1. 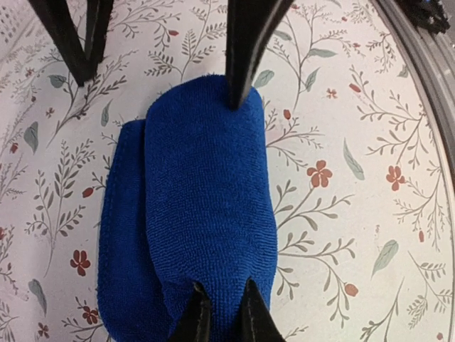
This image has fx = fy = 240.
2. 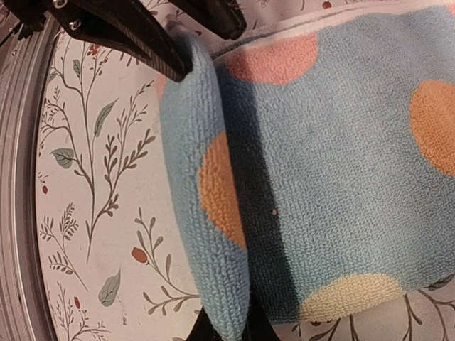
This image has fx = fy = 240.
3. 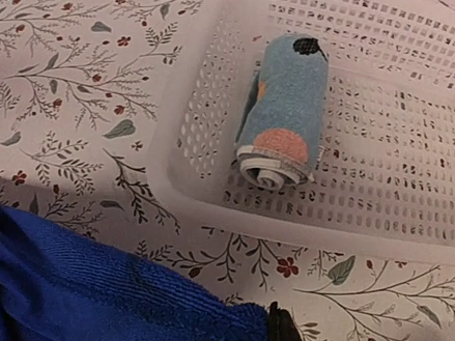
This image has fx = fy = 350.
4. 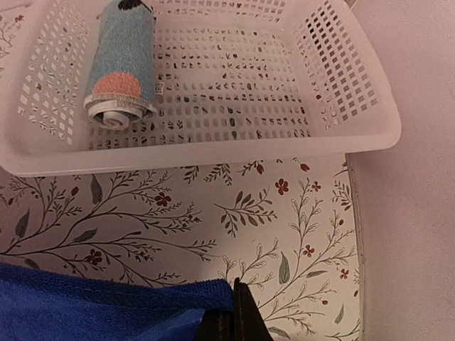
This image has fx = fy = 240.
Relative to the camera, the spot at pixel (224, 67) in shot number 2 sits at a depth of 10.8 centimeters.
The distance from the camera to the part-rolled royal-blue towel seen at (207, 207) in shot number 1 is 8.9 centimeters.
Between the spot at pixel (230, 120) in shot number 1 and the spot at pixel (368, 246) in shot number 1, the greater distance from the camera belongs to the spot at pixel (368, 246) in shot number 1.
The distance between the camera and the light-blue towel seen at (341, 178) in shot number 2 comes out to 8.6 centimeters.
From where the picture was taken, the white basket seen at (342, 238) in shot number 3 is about 20.5 centimeters away.
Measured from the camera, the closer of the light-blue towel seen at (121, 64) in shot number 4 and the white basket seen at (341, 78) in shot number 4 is the light-blue towel.
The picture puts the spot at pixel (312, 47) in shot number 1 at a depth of 19.1 centimeters.
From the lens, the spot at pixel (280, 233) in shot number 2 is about 8.8 centimeters away.
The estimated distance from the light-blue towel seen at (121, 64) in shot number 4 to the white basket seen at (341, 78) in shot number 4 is 23.6 centimeters.
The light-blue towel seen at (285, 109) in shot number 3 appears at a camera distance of 28.7 centimeters.
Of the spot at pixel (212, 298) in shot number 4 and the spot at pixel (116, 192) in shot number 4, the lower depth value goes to the spot at pixel (212, 298) in shot number 4.
